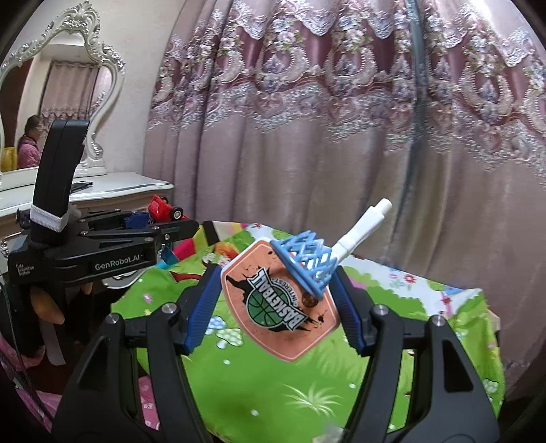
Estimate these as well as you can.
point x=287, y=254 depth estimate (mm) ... 106
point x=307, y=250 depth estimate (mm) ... 112
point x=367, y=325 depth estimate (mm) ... 66
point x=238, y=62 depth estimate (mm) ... 676
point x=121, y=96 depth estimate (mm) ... 784
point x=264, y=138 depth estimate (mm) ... 692
